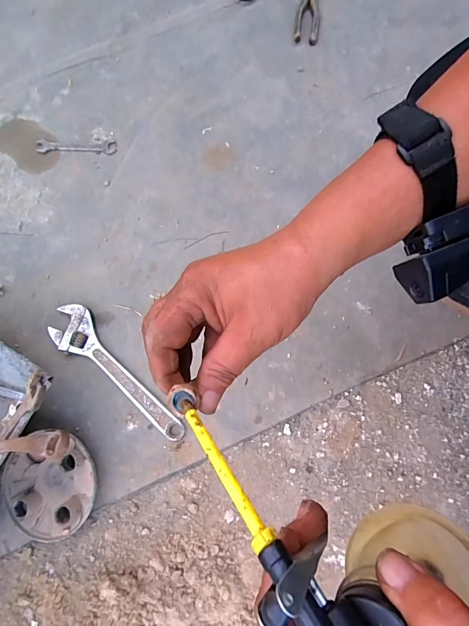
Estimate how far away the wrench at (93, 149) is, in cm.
67.5
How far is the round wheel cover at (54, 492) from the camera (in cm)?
51.8
